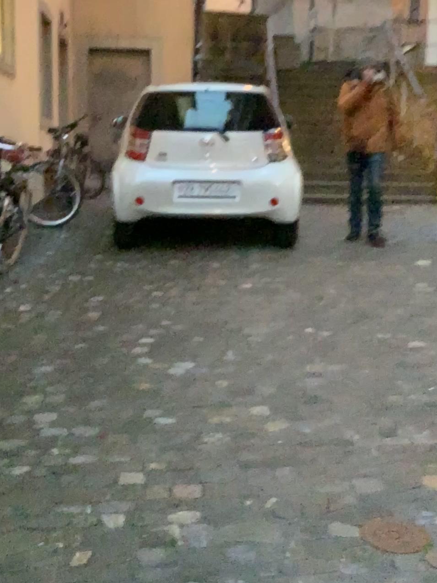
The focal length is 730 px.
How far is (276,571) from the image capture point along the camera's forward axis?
204cm

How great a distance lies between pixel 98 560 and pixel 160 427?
886mm

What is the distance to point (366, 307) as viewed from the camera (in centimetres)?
460

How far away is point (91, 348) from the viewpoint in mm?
3847

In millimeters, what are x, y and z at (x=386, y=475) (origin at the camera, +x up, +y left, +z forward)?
(-621, -571, 2552)

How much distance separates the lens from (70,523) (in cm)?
226

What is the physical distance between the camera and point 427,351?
150 inches

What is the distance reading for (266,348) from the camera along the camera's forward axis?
12.6ft

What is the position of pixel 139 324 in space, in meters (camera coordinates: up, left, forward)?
(-0.19, 0.46, 4.24)

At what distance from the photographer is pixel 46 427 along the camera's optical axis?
292 centimetres

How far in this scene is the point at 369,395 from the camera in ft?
10.6

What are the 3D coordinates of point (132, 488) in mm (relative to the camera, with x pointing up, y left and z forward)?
(-651, 285, 2462)

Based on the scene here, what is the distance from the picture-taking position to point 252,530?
7.32 ft
